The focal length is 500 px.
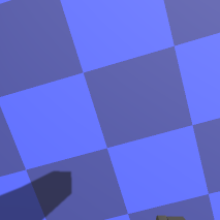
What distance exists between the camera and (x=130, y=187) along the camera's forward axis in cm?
15.7

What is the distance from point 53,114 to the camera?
143mm

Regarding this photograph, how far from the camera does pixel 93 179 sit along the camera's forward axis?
0.155 metres

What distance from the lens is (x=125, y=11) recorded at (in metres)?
0.132

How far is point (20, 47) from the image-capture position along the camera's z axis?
133mm

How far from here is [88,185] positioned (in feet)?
0.510
